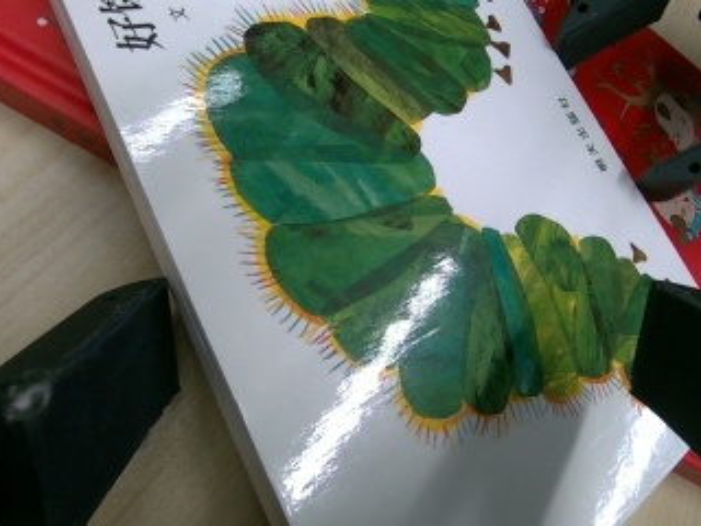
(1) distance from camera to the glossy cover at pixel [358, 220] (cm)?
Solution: 8.9
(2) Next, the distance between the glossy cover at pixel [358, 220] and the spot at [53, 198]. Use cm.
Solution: 6.4
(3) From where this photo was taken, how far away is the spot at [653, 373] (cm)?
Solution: 8.2
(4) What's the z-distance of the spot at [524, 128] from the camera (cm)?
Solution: 12.0
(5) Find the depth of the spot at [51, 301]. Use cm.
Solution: 9.4
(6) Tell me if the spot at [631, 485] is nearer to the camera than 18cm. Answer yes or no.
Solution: Yes
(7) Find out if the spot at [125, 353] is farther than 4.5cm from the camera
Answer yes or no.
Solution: Yes
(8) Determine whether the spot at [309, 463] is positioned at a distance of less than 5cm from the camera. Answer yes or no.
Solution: No
